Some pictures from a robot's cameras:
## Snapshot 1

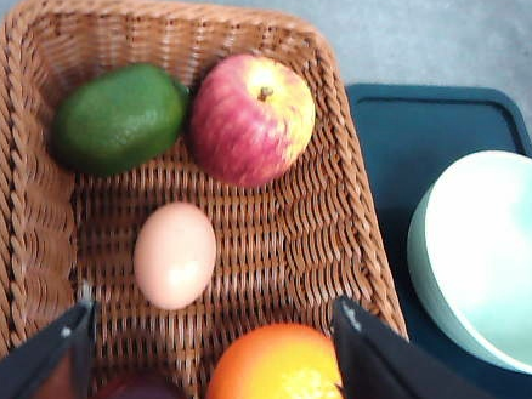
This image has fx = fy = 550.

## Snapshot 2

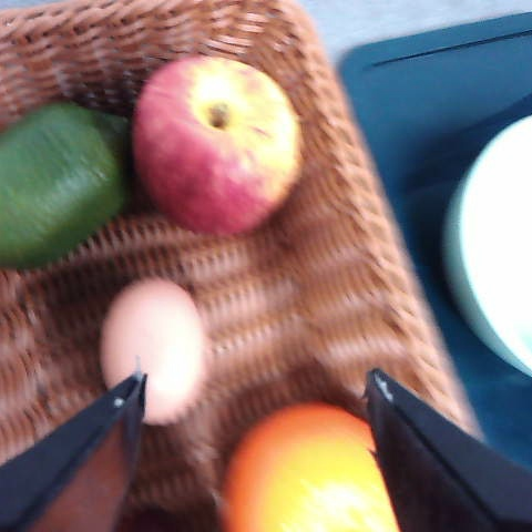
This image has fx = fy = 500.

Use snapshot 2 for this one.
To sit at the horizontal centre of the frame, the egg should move right.
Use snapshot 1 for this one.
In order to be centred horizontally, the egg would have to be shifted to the right.
